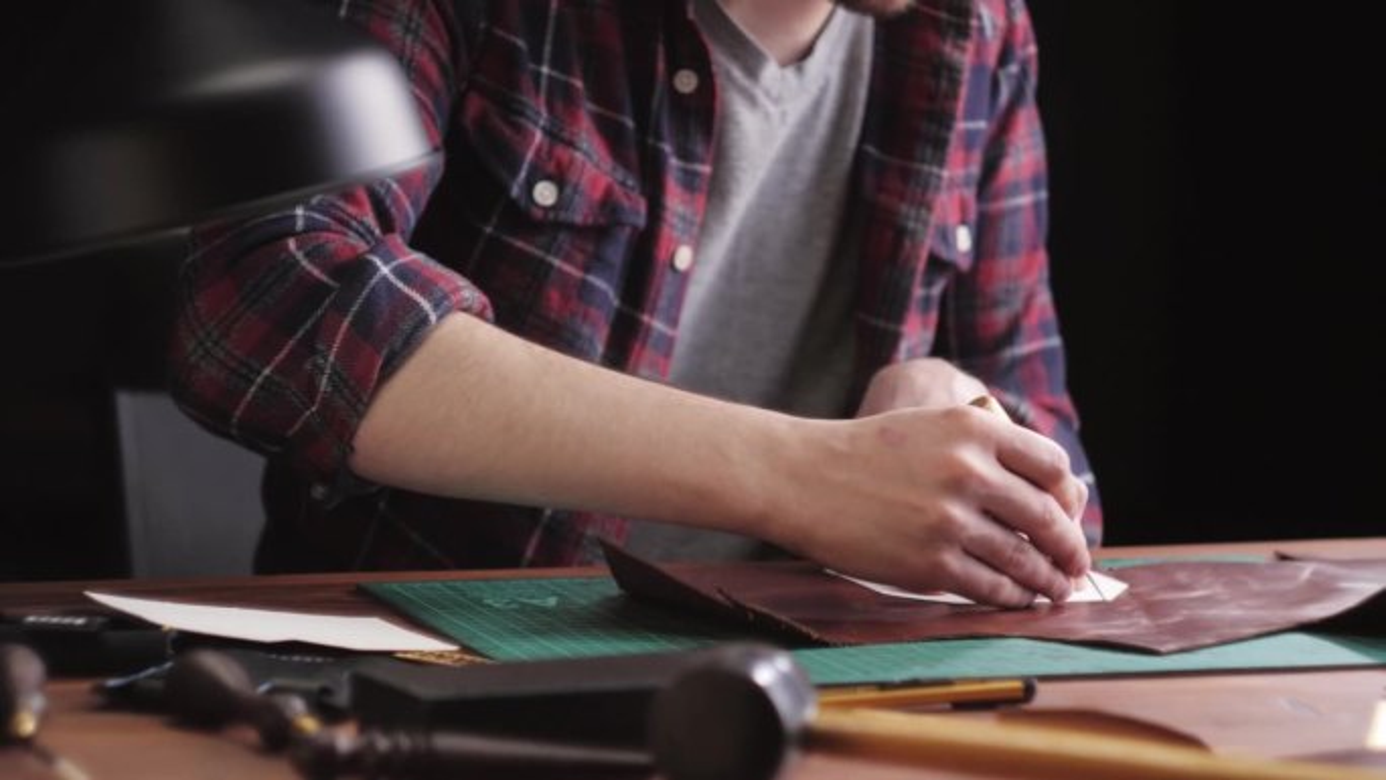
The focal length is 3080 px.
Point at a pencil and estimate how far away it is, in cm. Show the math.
Location: (931, 693)
Edges: (819, 697), (1034, 689)
Size in the image = √((1034 - 819)² + (697 - 689)²) = 215 px
Physical size ≈ 10.6 cm
Distance = focal length × physical size / size in the image = 3080 × 10.6 / 215 = 151.9 cm
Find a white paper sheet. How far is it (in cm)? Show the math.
Location: (274, 625)
Edges: (88, 596), (452, 645)
Size in the image = √((452 - 88)² + (645 - 596)²) = 367 px
Physical size ≈ 19.8 cm
Distance = focal length × physical size / size in the image = 3080 × 19.8 / 367 = 166.2 cm
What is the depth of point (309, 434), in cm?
191.1
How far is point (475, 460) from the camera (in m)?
1.876
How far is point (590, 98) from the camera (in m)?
2.233
